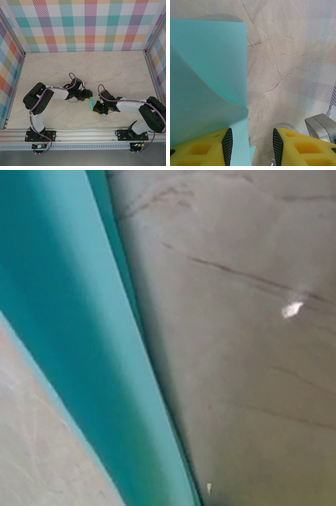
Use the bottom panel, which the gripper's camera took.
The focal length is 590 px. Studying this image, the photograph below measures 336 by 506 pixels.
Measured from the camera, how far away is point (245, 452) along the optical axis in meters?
0.08

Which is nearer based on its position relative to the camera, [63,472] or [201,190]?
[201,190]

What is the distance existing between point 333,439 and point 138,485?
0.04m

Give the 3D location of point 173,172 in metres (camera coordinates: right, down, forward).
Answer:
(0.001, -0.019, 0.066)

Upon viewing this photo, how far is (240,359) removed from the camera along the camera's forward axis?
73mm

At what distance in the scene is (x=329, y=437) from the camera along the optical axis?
7.0 cm

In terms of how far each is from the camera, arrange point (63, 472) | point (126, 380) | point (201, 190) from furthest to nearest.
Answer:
point (63, 472) > point (126, 380) > point (201, 190)

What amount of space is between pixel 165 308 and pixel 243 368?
0.01 metres

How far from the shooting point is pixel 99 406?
3.56 inches

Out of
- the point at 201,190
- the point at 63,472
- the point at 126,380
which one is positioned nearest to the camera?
the point at 201,190

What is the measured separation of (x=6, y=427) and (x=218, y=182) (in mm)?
80

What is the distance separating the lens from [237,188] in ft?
0.20

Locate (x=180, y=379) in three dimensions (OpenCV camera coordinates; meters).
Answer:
(0.002, 0.006, 0.082)

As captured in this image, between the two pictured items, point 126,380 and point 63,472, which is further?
point 63,472

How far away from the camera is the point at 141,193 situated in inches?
2.78

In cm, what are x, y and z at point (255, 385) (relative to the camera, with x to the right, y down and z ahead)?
(1.1, 0.6, 7.4)

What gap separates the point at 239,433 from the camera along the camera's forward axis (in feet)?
0.26

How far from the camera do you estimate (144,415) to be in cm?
8.7

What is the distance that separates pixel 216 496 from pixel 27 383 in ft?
0.14

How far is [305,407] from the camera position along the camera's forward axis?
7.0 cm
